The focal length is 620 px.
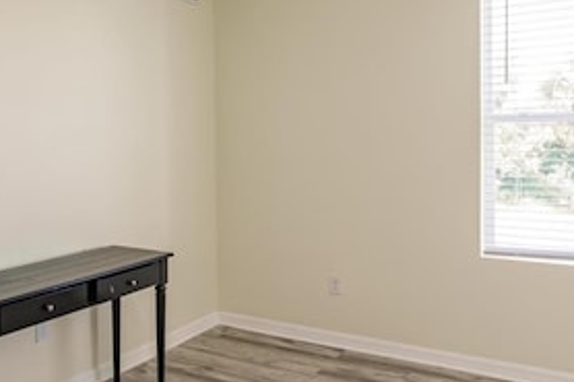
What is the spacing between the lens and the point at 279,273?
4.34 meters

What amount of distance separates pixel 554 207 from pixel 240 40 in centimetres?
217

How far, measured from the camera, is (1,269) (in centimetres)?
273

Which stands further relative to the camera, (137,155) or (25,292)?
(137,155)

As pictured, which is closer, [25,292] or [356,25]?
[25,292]

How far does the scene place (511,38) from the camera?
3.68 metres

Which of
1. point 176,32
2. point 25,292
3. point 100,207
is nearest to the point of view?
point 25,292

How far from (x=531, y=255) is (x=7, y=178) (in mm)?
2834

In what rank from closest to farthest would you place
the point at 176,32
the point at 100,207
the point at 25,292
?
1. the point at 25,292
2. the point at 100,207
3. the point at 176,32

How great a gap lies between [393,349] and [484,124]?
145cm

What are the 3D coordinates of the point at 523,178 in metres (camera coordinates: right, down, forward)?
(1.26, -0.08, 3.74)

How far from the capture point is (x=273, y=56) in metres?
4.23

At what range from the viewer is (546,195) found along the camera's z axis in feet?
12.1

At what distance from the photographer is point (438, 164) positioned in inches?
151

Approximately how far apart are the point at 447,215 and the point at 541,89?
85 centimetres

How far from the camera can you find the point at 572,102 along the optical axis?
11.8ft

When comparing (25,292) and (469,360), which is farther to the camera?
(469,360)

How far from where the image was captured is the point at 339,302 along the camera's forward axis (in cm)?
417

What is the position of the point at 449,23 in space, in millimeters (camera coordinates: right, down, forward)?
(894, -968, 3744)

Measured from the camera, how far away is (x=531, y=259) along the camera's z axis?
3715 mm

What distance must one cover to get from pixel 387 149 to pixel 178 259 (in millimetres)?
1509

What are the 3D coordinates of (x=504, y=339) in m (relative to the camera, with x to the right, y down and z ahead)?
(1.16, 0.81, 3.78)

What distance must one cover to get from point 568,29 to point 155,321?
272 centimetres
